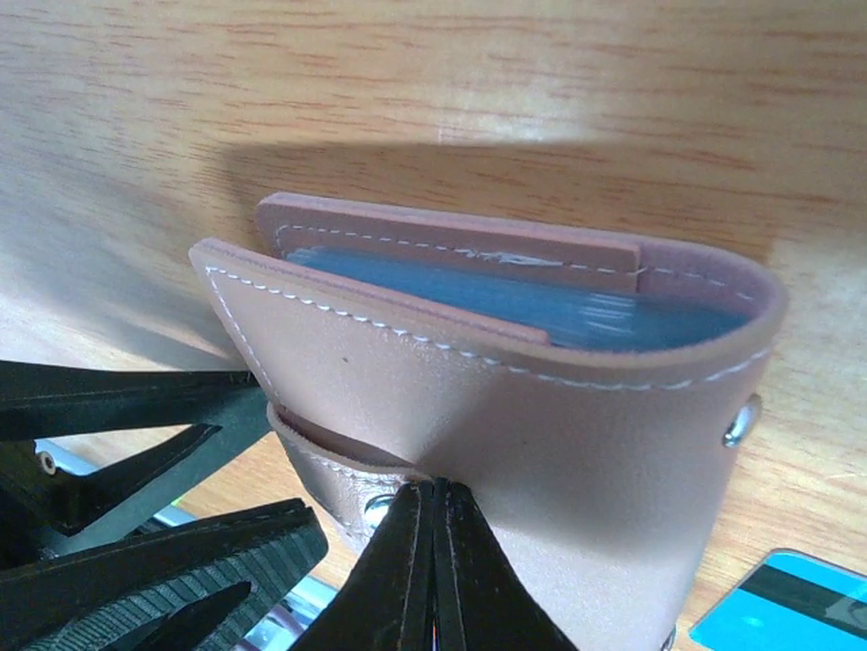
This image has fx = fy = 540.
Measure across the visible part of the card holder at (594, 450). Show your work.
Physical size ≈ 8.6 cm
Edges: (200, 276), (728, 478)
Apparent size = √((728 - 200)² + (478 - 276)²) = 565 px
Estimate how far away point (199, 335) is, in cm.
13.1
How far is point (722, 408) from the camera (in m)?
0.063
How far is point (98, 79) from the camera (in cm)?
8.3
